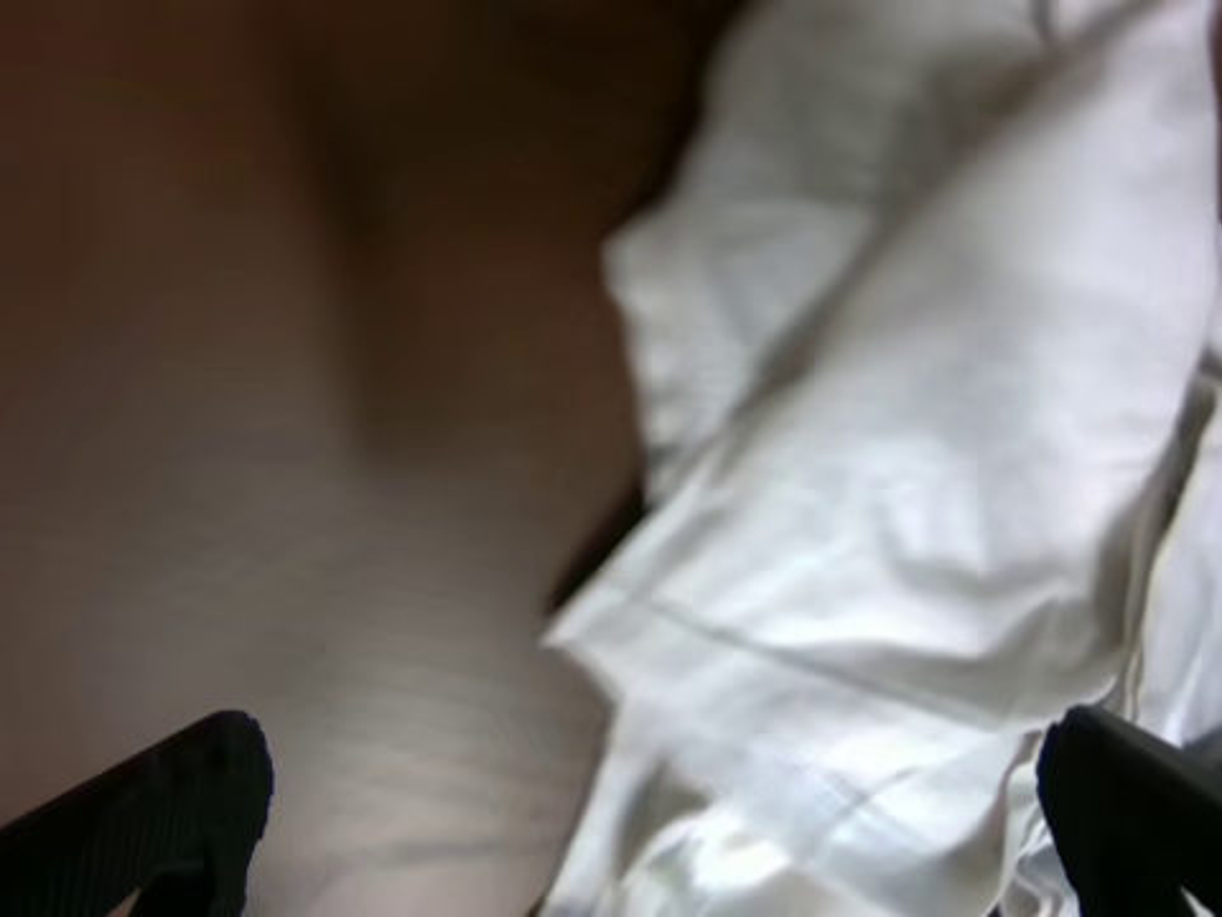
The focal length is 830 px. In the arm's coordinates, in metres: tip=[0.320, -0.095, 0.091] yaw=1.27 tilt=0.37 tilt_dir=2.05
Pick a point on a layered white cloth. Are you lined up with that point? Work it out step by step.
Layered white cloth: at (1055, 480)
Going straight down, the gripper lands at: (539, 522)
Gap right in the image ≈ 0.125 m
Gap up in the image ≈ 0.007 m
Image right, in the arm's axes = (cos(yaw), sin(yaw)) = (cos(1.27), sin(1.27)) = (0.296, 0.955)
Image up, in the arm's axes = (-sin(yaw), cos(yaw)) = (-0.955, 0.296)
Move = gap right × image right + gap up × image up = 0.125 × (0.296, 0.955) + 0.007 × (-0.955, 0.296) = (0.030, 0.121) m
New position = tip + move = (0.320, -0.095) + (0.030, 0.121) = (0.350, 0.026) m
Distance to move = √(0.030² + 0.121²) = 0.125 m
Lined up (within 0.02 m)? 0.125 ≥ 0.02, so no
